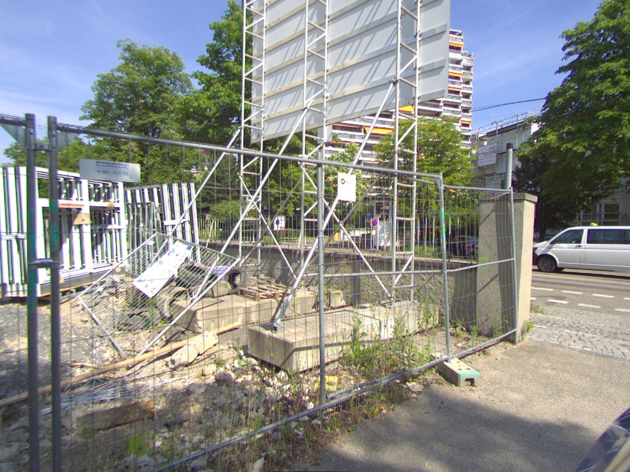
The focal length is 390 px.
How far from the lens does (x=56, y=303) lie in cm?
737

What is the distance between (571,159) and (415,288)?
20665mm

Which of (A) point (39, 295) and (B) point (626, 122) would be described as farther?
(B) point (626, 122)

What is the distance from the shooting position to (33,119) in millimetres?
1871

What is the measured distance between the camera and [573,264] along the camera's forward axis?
1601 centimetres

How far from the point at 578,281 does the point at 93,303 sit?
1398cm

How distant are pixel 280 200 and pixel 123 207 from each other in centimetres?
3060

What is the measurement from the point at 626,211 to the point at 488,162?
13.2 metres

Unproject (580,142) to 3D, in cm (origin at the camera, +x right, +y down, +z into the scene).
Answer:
(1282, -435, 1907)

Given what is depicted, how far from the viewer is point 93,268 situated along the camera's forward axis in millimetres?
8606

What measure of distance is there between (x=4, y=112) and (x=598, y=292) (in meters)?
13.5

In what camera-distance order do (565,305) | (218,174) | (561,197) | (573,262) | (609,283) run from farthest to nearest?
(218,174) → (561,197) → (573,262) → (609,283) → (565,305)

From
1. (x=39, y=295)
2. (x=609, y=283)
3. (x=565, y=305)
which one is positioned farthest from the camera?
(x=609, y=283)

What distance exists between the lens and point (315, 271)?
812cm

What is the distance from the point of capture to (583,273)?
51.8 feet

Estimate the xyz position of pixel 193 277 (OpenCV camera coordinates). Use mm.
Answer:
(-1814, 595, 5814)

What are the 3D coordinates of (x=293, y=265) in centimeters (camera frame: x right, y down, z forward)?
(-49, 63, 864)

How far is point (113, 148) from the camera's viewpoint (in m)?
23.6

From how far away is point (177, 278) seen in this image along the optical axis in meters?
6.26

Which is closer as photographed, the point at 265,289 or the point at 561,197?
the point at 265,289

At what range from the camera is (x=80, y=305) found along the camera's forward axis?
6.68 m

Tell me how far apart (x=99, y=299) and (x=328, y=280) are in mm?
4362

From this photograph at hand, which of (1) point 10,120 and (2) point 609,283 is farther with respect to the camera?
(2) point 609,283
